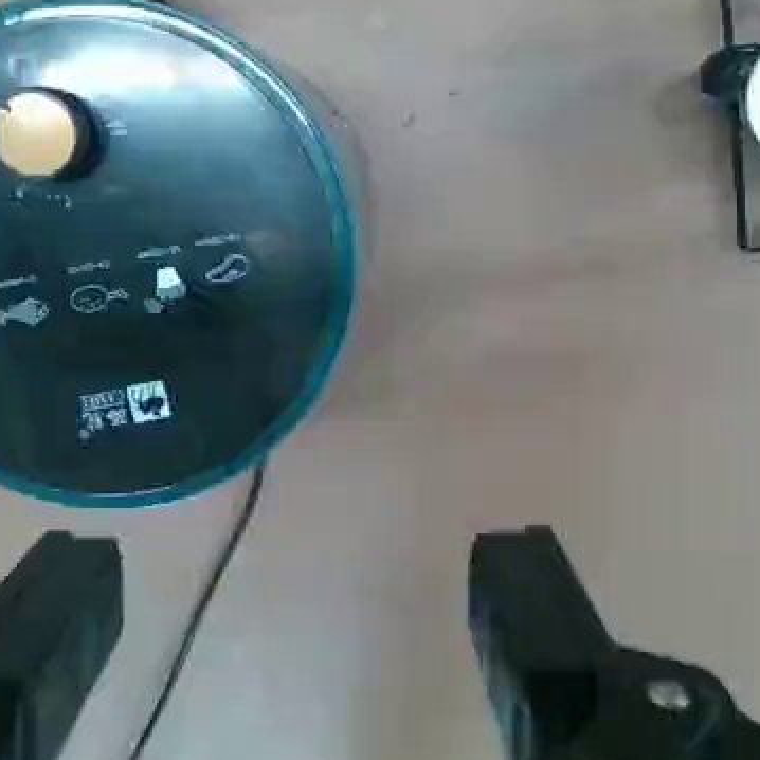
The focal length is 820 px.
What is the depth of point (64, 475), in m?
0.343
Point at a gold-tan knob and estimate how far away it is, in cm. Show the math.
Pixel: (39, 136)
Endpoints: (4, 101), (68, 165)
Span in pixels = √((68 − 4)² + (165 − 101)²) = 91 px
Real span ≈ 3.3 cm
Distance = focal length × real span / span in pixels = 820 × 3.3 / 91 = 29.7 cm
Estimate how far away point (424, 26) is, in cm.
56.0
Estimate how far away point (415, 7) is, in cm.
55.8
